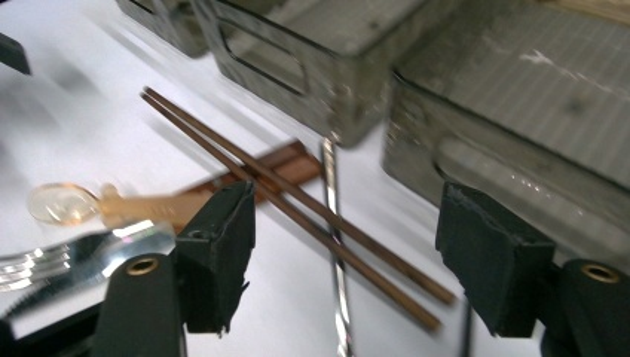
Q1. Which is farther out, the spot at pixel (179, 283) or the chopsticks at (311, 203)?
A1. The chopsticks at (311, 203).

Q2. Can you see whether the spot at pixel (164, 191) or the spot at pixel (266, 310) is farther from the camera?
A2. The spot at pixel (164, 191).

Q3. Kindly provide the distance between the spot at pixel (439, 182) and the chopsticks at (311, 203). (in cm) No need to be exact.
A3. About 7 centimeters.

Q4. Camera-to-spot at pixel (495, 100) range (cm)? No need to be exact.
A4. About 23 centimeters.

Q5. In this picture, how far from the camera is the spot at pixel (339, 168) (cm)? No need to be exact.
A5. About 21 centimeters.

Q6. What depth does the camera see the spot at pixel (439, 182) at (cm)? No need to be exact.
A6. About 17 centimeters.

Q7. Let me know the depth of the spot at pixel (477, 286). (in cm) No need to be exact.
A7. About 8 centimeters.

